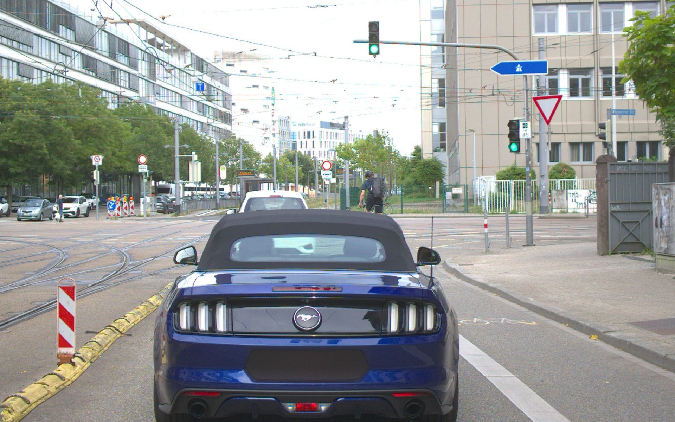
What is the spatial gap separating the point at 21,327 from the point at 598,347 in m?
6.29

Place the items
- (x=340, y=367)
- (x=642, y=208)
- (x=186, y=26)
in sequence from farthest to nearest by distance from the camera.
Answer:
(x=186, y=26), (x=642, y=208), (x=340, y=367)

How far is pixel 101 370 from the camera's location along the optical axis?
10244mm

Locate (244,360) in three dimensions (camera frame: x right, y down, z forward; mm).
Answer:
(-492, 828, 6511)

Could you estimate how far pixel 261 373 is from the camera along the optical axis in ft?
21.4

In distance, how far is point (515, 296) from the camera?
17.6 metres

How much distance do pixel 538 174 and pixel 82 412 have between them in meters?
67.0

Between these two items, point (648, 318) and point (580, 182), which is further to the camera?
point (580, 182)

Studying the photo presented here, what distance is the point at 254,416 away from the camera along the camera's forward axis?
6.55 meters

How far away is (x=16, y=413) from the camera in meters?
7.90

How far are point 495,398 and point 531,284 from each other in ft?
31.9

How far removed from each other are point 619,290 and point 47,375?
9566mm

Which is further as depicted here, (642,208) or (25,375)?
(642,208)

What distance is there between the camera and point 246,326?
6.68 m

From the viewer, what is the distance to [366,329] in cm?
656

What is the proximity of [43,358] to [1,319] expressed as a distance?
3523 mm

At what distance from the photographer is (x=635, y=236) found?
23.3 meters

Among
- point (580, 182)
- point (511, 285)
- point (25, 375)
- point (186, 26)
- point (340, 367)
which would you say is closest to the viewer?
point (340, 367)

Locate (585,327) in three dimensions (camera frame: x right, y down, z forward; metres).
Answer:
(2.81, 1.35, 13.52)

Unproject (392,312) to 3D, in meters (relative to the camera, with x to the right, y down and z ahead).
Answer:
(0.31, 0.58, 6.64)

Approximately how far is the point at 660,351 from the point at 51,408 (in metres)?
5.54

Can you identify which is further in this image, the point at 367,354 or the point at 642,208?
the point at 642,208

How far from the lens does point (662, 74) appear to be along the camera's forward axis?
27.7 meters
